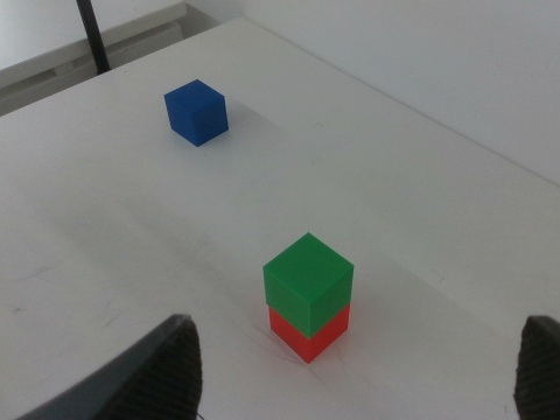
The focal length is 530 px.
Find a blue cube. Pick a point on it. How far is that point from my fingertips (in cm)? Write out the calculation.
Where the fingertips would meet: at (363, 350), depth: about 11.9 cm
Blue cube: at (196, 104), depth: about 61.4 cm
Ahead = object depth - fingertip depth = 61.4 - 11.9 = 49.5 cm
Right of the fingertips: about -16.7 cm
Down from the fingertips: about -15.4 cm
Distance = sqrt(ahead^2 + right^2 + down^2) = sqrt(49.5^2 + (-16.7)^2 + (-15.4)^2) = 54.5 cm
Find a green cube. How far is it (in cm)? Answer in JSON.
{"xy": [307, 274], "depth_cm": 40.4}
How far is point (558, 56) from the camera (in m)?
0.545
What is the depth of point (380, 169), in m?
0.640
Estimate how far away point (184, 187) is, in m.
0.597
